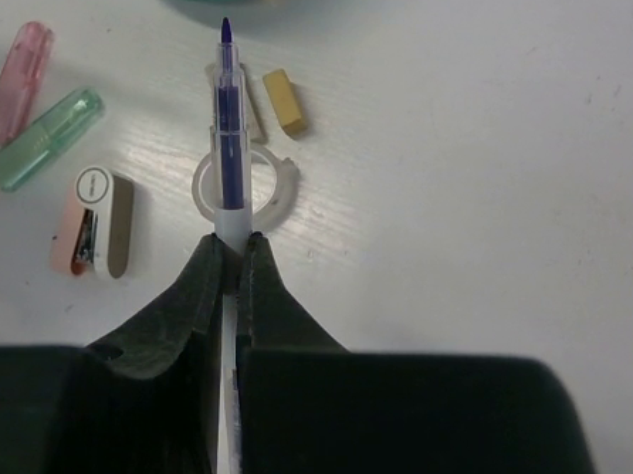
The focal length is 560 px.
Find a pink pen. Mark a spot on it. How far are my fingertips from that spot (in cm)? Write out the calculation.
Where the fingertips would meet: at (236, 250), depth ≈ 14.9 cm
Pink pen: at (29, 54), depth ≈ 36.7 cm
Ahead = object depth - fingertip depth = 36.7 - 14.9 = 21.8 cm
Right of the fingertips ≈ -14.6 cm
Down from the fingertips ≈ -10.1 cm
Distance = √(ahead² + right² + down²) = √(21.8² + (-14.6)² + (-10.1)²) = 28.1 cm
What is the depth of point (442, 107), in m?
0.303
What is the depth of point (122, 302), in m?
0.326
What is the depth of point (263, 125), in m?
0.325
